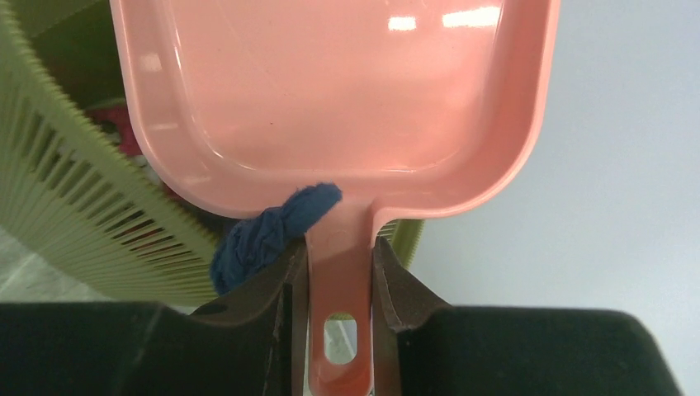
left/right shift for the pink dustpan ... Right 0.012m
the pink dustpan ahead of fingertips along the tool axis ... 0.043m
